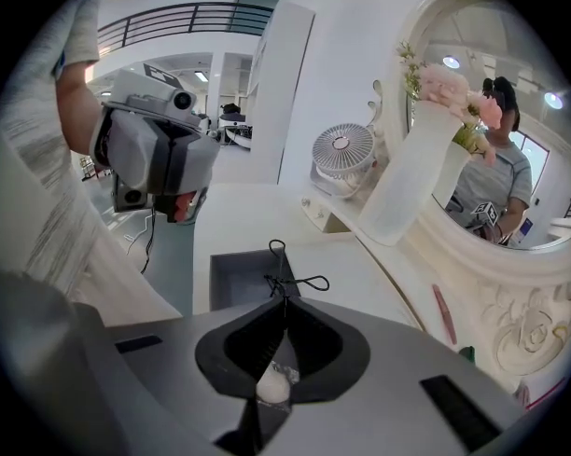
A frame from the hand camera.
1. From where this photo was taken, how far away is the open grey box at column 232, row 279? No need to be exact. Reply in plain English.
The camera sees the open grey box at column 232, row 279 at a depth of 8 inches.
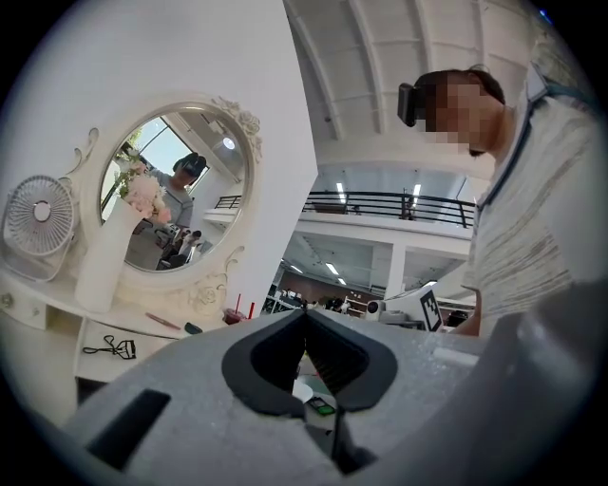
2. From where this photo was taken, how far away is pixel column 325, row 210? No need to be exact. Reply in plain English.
The camera sees pixel column 325, row 210 at a depth of 145 inches.
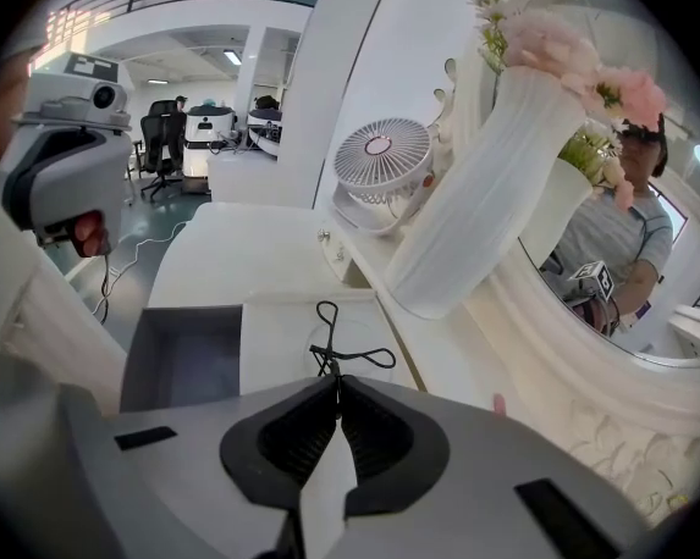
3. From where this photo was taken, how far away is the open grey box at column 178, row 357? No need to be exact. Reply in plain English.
The camera sees the open grey box at column 178, row 357 at a depth of 6 inches.
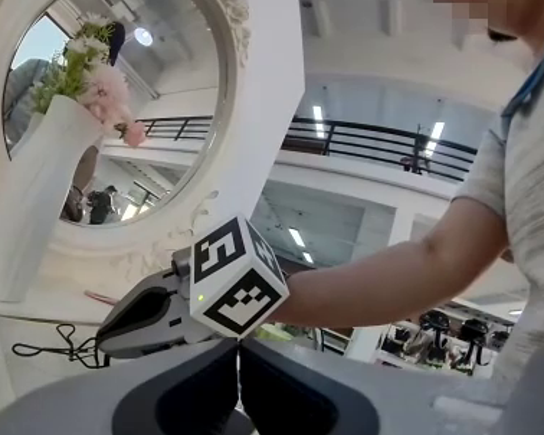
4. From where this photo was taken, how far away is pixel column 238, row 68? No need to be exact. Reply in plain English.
The camera sees pixel column 238, row 68 at a depth of 21 inches.
